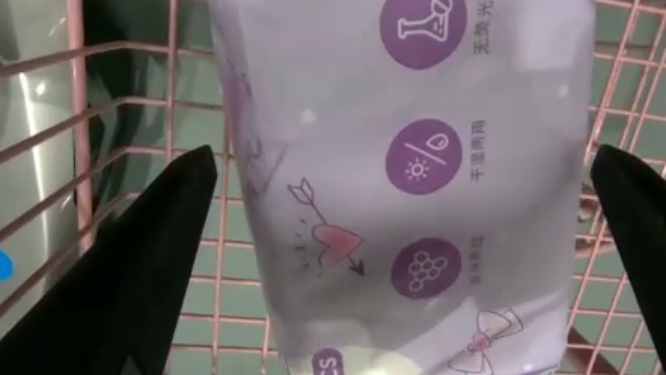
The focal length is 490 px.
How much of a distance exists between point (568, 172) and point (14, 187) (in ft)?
2.162

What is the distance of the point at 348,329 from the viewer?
0.135 m

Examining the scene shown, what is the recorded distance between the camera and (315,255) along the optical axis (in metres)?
0.126

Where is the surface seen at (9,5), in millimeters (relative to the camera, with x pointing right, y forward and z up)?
(-344, 539, 195)

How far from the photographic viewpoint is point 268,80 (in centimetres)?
10.9

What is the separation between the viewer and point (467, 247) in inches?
5.09

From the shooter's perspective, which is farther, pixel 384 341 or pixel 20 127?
pixel 20 127

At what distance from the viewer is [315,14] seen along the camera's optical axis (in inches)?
4.09

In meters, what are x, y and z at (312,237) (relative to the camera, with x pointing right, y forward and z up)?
(-0.005, 0.124, -0.012)

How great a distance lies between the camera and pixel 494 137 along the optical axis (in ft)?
0.390

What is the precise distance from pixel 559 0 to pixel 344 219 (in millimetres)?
72

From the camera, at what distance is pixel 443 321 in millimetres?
138

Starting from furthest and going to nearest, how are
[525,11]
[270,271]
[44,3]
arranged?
[44,3]
[270,271]
[525,11]

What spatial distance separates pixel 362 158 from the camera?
4.59 inches

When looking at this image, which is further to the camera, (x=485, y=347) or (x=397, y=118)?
(x=485, y=347)

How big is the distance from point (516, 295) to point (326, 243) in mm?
58

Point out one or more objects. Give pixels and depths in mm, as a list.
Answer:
- lavender wipes pack (409, 256): 128 mm
